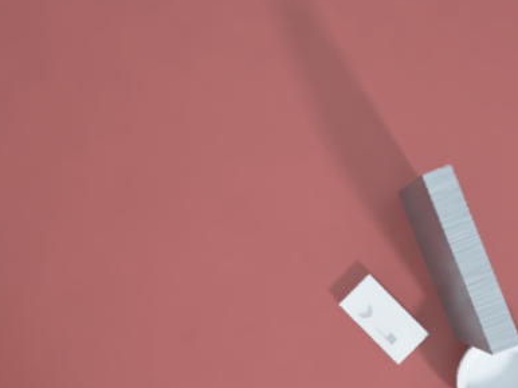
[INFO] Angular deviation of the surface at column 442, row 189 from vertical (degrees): 90
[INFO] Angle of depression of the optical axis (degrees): 83
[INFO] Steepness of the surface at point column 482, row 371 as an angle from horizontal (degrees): 0
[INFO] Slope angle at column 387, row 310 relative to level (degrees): 0
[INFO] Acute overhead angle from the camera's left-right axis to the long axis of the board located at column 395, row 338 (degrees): 46
